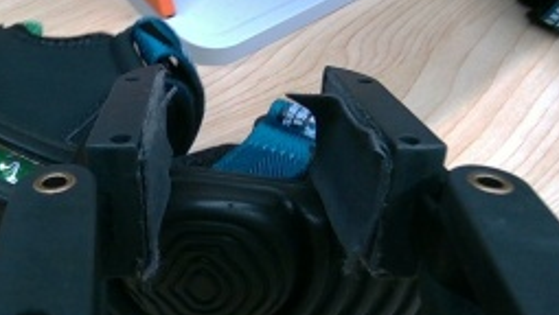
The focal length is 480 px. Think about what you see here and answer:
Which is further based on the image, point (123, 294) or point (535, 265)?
point (123, 294)

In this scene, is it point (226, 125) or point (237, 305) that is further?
point (226, 125)

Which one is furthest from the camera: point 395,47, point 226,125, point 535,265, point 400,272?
point 395,47

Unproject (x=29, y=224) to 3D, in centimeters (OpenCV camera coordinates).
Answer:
(-3.4, 0.9, 6.1)

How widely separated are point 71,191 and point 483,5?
28.7 centimetres

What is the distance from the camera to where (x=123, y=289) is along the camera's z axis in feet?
0.308

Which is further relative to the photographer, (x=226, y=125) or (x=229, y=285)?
(x=226, y=125)

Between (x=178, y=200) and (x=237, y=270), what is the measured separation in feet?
0.057

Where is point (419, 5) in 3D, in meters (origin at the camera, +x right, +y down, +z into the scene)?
(0.080, -0.088, 0.282)

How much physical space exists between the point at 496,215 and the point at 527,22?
26.3 centimetres

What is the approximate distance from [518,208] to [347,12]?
211 mm

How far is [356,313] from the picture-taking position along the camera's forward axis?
10.1 cm

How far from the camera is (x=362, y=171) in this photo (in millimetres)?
89

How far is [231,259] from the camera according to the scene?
9.2 cm

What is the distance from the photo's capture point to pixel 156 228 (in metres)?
0.084

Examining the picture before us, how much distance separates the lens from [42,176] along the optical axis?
0.234ft

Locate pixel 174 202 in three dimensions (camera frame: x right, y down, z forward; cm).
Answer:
(-2.0, 0.9, 9.0)

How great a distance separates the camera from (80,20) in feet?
0.726

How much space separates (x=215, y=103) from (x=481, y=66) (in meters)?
0.145

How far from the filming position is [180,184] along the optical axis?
93mm

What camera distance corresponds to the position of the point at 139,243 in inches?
3.12

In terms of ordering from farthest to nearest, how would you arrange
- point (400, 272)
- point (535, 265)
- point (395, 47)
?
point (395, 47) → point (400, 272) → point (535, 265)
